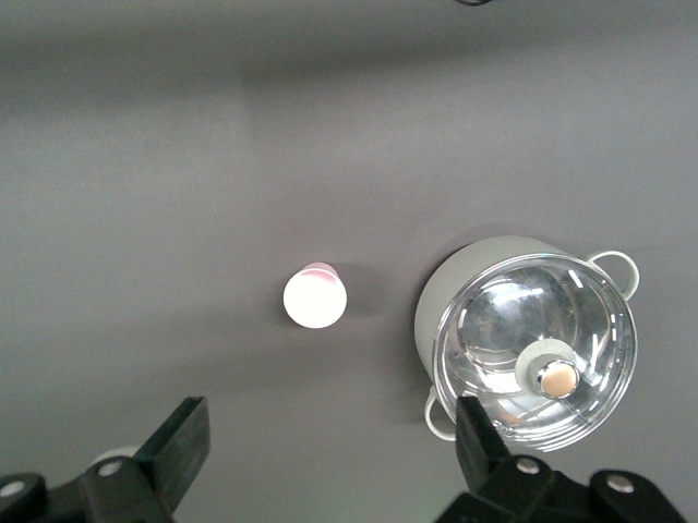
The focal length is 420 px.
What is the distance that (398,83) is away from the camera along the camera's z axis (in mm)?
552

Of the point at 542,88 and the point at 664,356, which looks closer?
the point at 542,88

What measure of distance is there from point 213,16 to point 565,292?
1.911ft

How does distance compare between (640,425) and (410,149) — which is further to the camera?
(640,425)

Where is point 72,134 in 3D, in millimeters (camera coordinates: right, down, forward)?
(-368, -170, 551)

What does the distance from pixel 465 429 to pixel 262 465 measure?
0.606 m

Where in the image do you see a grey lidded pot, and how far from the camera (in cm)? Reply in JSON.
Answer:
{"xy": [528, 349], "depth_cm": 45.2}

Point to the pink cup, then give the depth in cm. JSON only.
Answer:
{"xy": [316, 296], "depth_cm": 52.3}

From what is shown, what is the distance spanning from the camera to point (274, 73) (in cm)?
54.5

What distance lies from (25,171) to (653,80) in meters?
0.849

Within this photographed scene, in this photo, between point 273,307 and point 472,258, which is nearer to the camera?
point 472,258

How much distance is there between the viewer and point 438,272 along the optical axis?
56.8cm

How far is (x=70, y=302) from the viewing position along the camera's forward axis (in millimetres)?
594

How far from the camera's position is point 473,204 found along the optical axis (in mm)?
585

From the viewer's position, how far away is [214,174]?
22.30 inches

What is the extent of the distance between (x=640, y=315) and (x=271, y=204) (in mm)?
566

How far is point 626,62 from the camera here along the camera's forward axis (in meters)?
0.554

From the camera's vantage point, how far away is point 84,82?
1.770 feet

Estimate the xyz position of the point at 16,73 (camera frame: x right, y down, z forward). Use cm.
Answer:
(-42.8, -24.3, 53.6)
